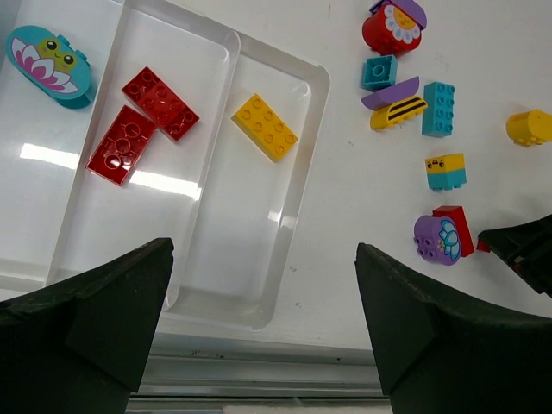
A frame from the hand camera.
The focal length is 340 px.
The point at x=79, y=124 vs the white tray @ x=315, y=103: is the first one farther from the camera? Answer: No.
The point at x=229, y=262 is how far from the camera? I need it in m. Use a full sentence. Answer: From the viewpoint of this photo, the point at x=229, y=262 is 0.349 meters away.
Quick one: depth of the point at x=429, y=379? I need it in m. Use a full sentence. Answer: From the viewpoint of this photo, the point at x=429, y=379 is 0.077 meters away.
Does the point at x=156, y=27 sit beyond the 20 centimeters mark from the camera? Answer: Yes.
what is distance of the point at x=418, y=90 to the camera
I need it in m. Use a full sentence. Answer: The camera is separated from the point at x=418, y=90 by 0.431 meters.
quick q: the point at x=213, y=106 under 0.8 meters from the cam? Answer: Yes.
